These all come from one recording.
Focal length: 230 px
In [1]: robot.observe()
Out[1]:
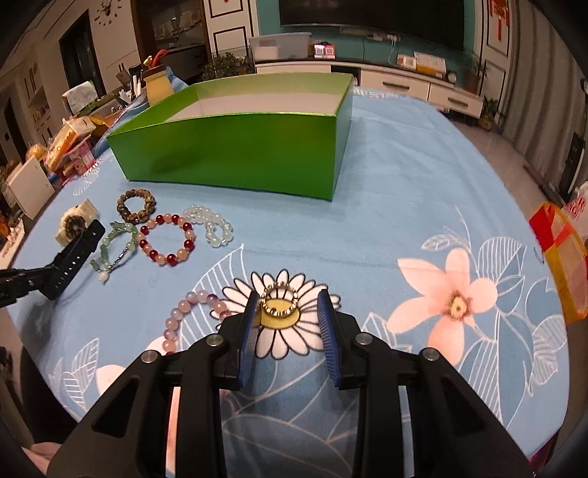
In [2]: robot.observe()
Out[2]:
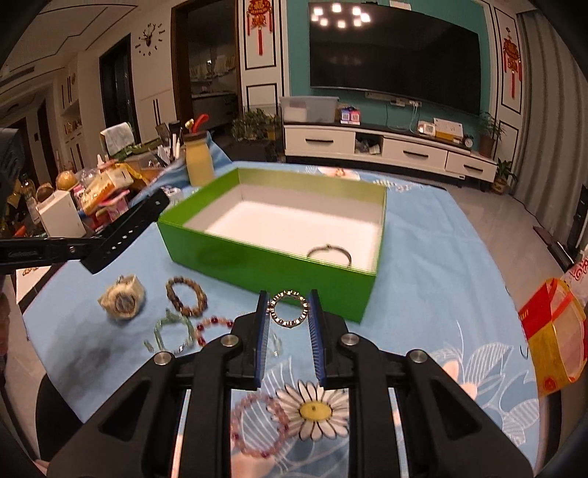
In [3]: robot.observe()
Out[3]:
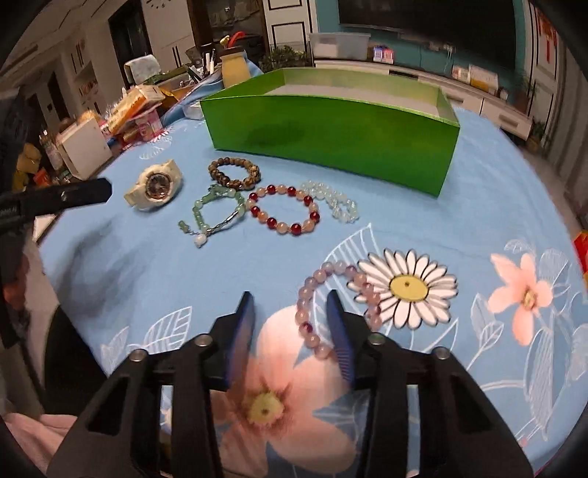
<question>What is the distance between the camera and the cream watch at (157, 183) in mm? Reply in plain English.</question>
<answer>The cream watch at (157, 183) has a depth from the camera of 198 mm.</answer>
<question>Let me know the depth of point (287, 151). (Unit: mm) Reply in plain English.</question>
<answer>The distance from the camera to point (287, 151) is 224 mm.</answer>
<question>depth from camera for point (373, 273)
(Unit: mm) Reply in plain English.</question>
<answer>The distance from the camera to point (373, 273) is 138 mm.</answer>
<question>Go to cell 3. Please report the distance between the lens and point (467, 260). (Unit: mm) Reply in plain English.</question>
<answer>In camera coordinates, point (467, 260) has a depth of 132 mm.</answer>
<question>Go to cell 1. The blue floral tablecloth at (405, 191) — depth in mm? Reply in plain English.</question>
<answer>The blue floral tablecloth at (405, 191) appears at a camera distance of 189 mm.</answer>
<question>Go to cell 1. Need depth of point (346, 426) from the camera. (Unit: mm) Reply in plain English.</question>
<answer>Point (346, 426) lies at roughly 82 mm from the camera.</answer>
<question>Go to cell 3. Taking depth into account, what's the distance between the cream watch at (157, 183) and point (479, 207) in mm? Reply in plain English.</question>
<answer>The Euclidean distance from the cream watch at (157, 183) to point (479, 207) measures 325 mm.</answer>
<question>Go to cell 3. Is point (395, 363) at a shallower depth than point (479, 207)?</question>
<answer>Yes</answer>
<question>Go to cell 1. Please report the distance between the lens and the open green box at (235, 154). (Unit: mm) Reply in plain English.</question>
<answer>From where the picture was taken, the open green box at (235, 154) is about 173 mm away.</answer>
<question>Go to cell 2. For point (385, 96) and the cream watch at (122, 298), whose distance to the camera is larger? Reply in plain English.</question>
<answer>Given point (385, 96) and the cream watch at (122, 298), the farther one from the lens is point (385, 96).</answer>
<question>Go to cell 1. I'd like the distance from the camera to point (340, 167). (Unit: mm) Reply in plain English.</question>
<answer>Seen from the camera, point (340, 167) lies at a depth of 213 mm.</answer>
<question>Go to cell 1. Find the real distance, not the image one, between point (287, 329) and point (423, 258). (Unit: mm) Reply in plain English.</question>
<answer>The distance separating point (287, 329) and point (423, 258) is roughly 105 mm.</answer>
